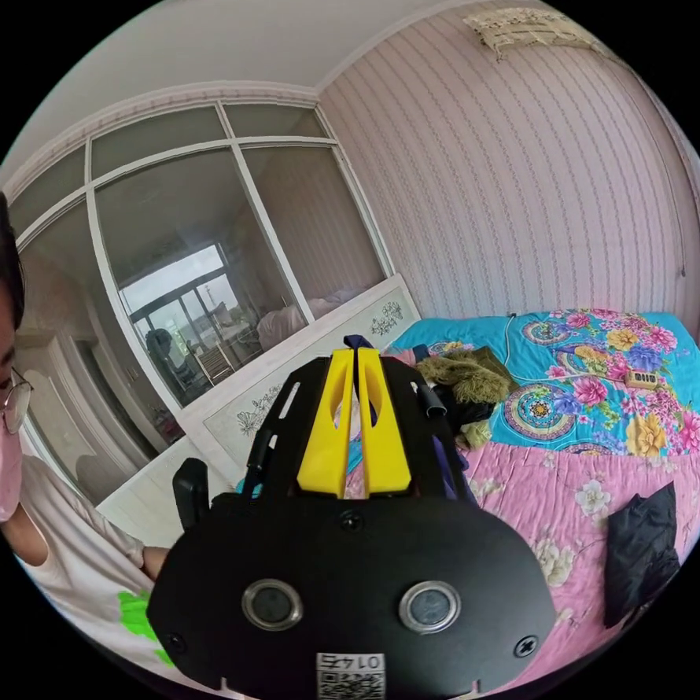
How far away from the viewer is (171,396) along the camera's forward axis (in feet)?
3.076

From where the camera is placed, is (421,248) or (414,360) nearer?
(414,360)

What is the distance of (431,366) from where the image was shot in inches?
46.41

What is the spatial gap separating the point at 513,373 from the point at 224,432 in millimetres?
1564

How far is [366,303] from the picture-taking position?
1669 mm

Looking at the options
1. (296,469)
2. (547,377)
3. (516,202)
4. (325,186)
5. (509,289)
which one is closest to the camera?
(296,469)

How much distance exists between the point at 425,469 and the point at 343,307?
1521 mm

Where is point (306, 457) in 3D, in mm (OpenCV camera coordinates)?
(-14, 34, 65)

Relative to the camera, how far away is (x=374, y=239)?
187.4 centimetres

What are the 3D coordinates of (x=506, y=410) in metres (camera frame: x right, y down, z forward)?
(0.699, 0.267, 0.813)

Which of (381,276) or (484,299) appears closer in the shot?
(484,299)

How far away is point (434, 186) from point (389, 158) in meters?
0.458

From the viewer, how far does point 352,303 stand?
1597 mm

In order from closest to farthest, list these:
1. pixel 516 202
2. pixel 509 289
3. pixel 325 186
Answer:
1. pixel 516 202
2. pixel 509 289
3. pixel 325 186

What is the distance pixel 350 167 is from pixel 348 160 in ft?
0.237

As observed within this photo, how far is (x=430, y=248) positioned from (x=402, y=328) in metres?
0.727

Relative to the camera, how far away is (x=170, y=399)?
0.930 meters

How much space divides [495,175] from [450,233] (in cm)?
57.7

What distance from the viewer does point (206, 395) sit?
1.014 meters

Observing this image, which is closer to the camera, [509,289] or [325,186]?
[509,289]

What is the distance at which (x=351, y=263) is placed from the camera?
1.932m

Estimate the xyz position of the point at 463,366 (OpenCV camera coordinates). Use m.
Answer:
(0.588, 0.083, 1.049)

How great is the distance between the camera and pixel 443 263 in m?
1.649
